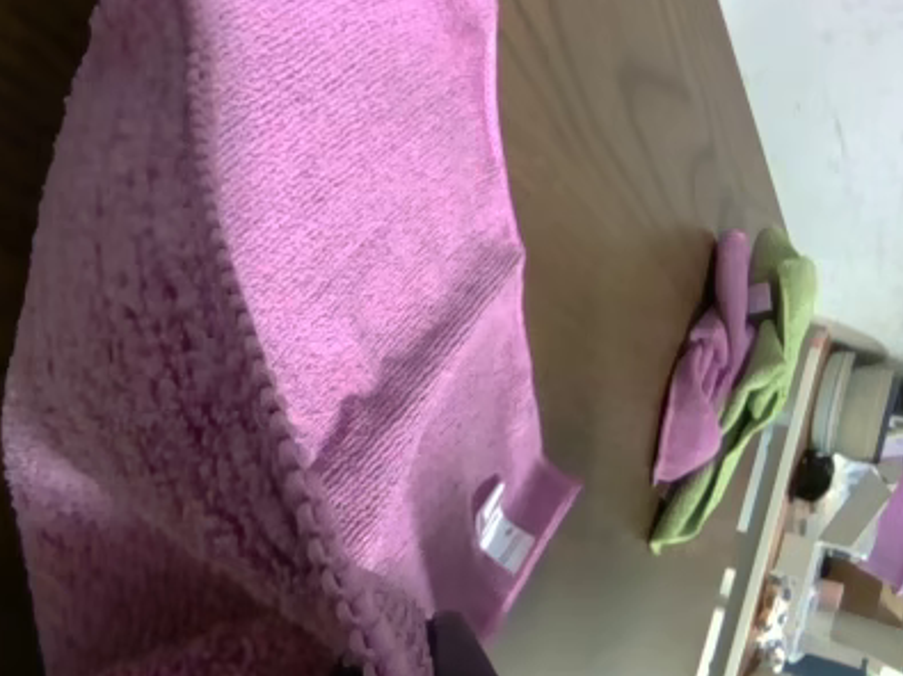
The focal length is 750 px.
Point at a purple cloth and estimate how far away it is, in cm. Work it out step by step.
Pixel: (718, 339)
Endpoints: (674, 481), (747, 240)
Size in pixels = sqrt((747 - 674)^2 + (481 - 240)^2) = 252 px
Actual size ≈ 18.7 cm
Depth = focal length * actual size / size in pixels = 750 * 18.7 / 252 = 55.7 cm
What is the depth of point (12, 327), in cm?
14.6
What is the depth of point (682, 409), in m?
0.529
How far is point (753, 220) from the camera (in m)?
0.660
